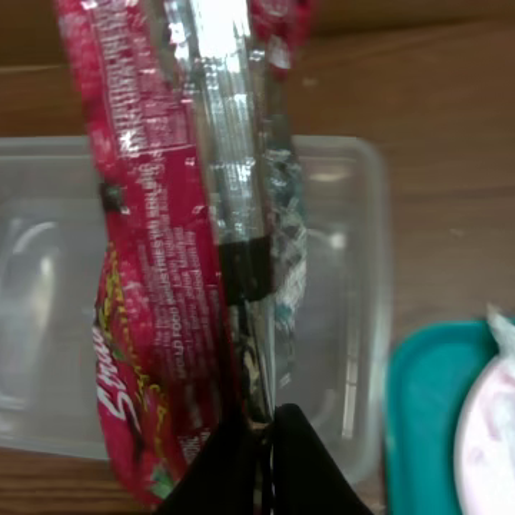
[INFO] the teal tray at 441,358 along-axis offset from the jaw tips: 18.4 cm
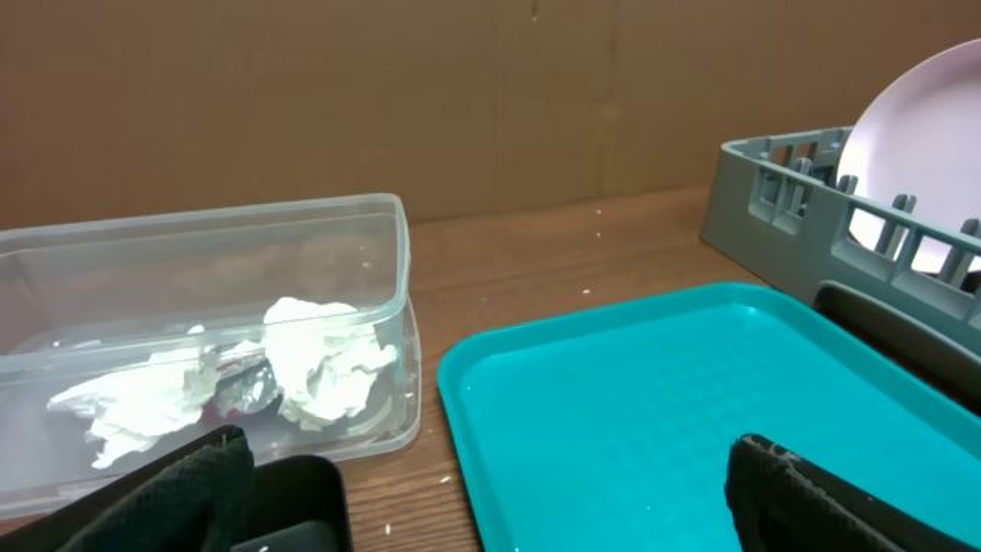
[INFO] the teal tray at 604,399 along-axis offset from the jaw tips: 19.7 cm
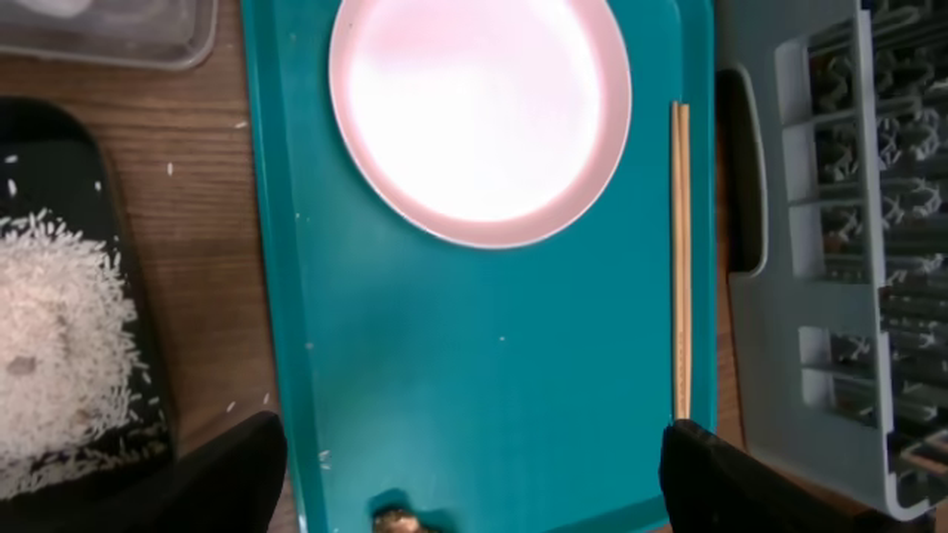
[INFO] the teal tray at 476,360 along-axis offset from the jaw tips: 18.2 cm
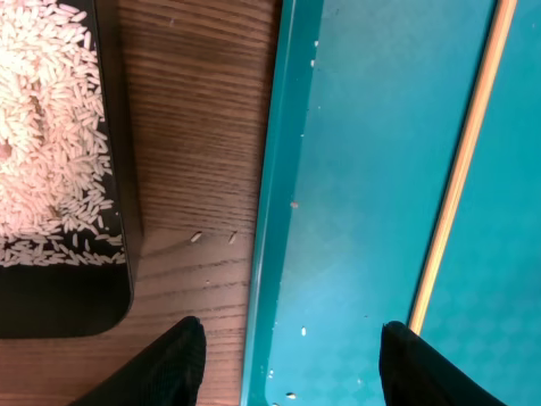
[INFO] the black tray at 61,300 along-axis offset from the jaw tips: 6.3 cm
